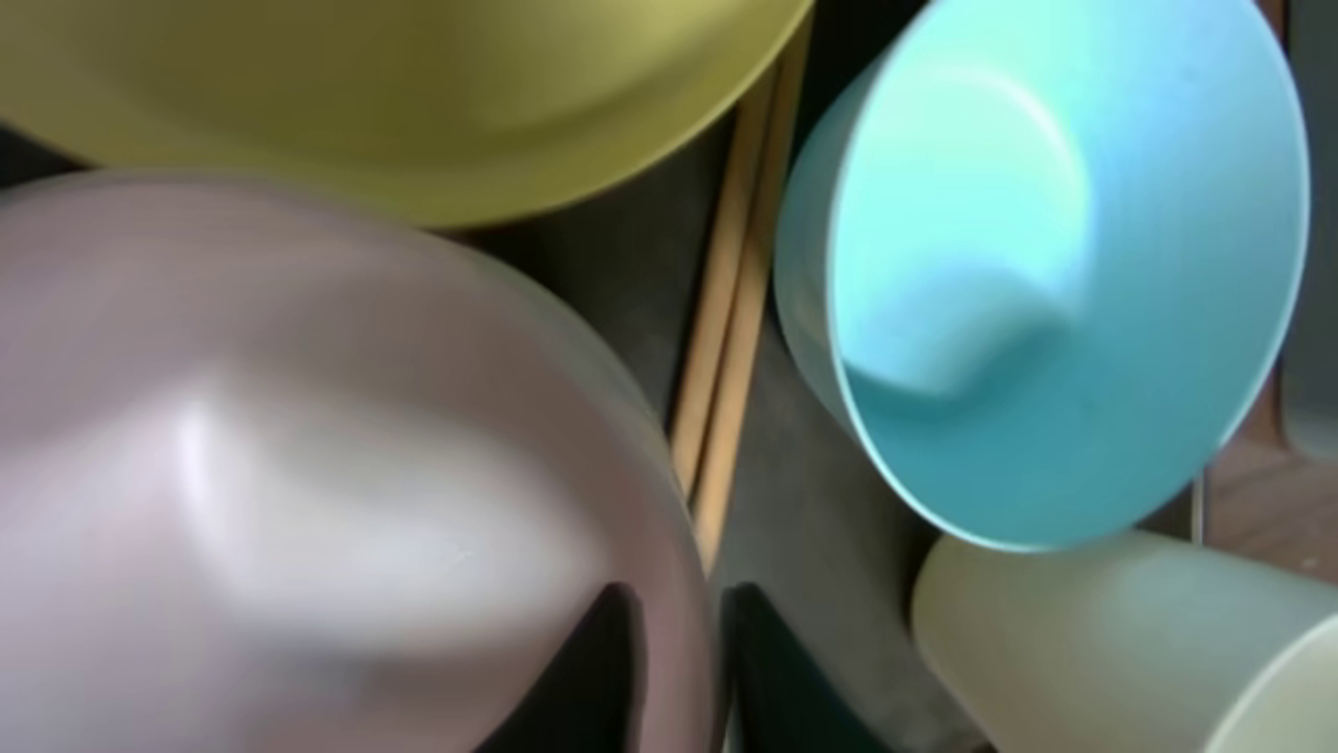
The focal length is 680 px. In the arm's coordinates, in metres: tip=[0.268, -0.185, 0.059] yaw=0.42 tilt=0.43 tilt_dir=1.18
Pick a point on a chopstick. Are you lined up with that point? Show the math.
Chopstick: at (755, 262)
Going straight down, the gripper lands at: (577, 476)
Error right in the picture ≈ 0.041 m
Error up in the picture ≈ 0.050 m
Picture right, in the arm's axes = (cos(yaw), sin(yaw)) = (cos(0.42), sin(0.42)) = (0.913, 0.408)
Picture up, in the arm's axes = (-sin(yaw), cos(yaw)) = (-0.408, 0.913)
Move = error right × picture right + error up × picture up = 0.041 × (0.913, 0.408) + 0.050 × (-0.408, 0.913) = (0.017, 0.062) m
New position = tip + move = (0.268, -0.185) + (0.017, 0.062) = (0.285, -0.123) m
Distance to move = √(0.017² + 0.062²) = 0.064 m
Lined up (within 0.02 m)? 0.064 ≥ 0.02, so no
